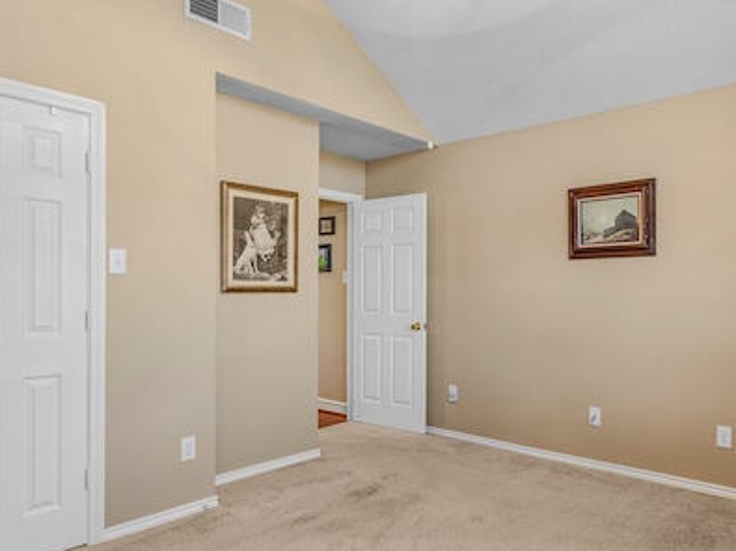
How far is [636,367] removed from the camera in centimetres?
345

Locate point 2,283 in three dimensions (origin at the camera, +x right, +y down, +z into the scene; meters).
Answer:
(-1.54, 0.04, 2.54)

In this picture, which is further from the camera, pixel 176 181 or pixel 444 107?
pixel 444 107

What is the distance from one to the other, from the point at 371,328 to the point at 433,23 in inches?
100.0

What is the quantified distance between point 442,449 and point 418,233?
176 cm

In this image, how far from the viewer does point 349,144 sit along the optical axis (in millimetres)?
4693

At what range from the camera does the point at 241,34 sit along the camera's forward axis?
11.0 feet

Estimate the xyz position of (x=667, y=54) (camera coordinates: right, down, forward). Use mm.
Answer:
(1748, -1280, 3126)

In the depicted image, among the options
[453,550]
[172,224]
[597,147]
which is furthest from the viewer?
[597,147]

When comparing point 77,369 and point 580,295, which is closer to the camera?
point 77,369

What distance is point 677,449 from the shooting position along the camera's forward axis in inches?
128

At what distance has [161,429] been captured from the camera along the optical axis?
2.99 m

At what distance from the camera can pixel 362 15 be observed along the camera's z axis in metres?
3.76

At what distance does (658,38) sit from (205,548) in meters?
3.58

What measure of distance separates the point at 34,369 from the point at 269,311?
5.01 feet

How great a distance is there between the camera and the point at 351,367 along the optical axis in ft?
17.0

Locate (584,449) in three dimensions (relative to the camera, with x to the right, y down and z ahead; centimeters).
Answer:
(151, 122, 369)

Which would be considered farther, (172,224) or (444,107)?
(444,107)

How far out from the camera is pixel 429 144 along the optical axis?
4.63 meters

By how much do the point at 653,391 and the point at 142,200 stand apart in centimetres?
318

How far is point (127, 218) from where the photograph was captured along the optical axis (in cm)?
290

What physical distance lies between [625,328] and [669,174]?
1.02 meters

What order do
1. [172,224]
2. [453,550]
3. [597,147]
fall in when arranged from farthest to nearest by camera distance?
[597,147]
[172,224]
[453,550]
